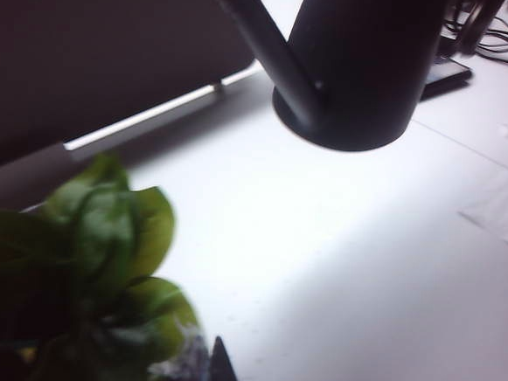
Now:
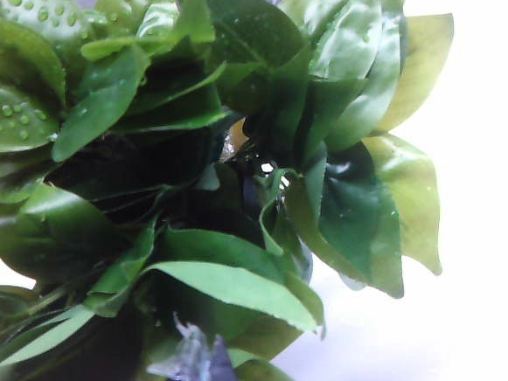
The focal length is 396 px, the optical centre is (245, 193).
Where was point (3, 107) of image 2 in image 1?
out of view
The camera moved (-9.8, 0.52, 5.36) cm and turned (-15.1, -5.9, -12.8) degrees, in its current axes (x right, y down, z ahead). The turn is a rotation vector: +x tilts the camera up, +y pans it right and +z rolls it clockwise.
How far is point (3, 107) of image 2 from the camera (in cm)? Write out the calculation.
Same point in image 1: out of view, so can't triangulate
Depth by eye: about 14.4 cm
